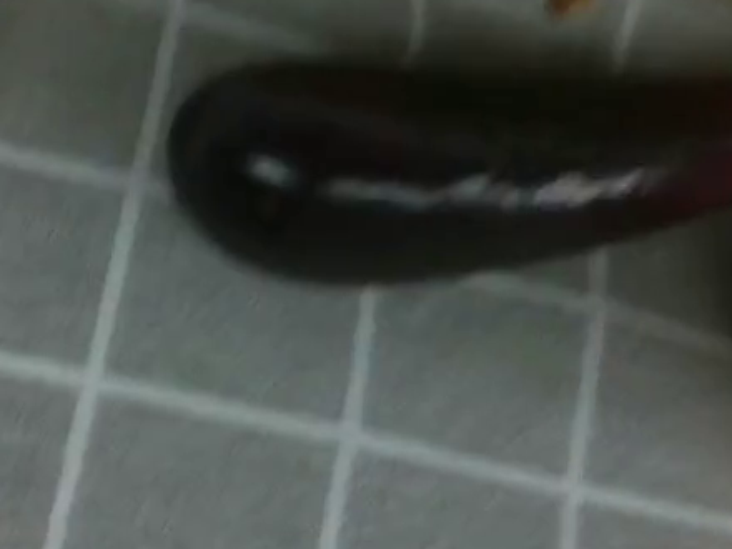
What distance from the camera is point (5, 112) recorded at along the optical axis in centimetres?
28.5

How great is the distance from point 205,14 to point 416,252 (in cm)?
7.1

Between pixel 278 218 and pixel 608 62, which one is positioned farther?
pixel 608 62

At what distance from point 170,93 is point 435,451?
0.09 meters

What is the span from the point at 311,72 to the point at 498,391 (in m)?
0.08

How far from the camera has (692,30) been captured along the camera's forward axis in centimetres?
34.1

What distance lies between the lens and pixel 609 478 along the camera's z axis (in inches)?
11.95

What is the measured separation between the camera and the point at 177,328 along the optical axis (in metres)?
0.28

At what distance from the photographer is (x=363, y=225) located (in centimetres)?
26.1

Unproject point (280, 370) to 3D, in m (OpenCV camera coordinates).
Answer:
(-0.016, 0.018, 0.288)

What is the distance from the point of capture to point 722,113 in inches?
11.73

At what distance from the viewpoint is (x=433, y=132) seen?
10.47 inches

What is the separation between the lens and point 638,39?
1.100ft

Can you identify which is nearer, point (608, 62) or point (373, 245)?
point (373, 245)

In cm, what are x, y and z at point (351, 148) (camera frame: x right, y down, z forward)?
(-0.2, -2.1, 25.7)

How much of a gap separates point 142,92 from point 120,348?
0.05m

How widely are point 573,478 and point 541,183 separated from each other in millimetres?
64

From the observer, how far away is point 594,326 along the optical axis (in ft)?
1.02

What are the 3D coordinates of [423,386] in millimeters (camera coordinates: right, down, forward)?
(11, 22, 296)

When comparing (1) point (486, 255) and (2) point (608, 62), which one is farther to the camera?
(2) point (608, 62)

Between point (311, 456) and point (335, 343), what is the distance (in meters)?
0.02
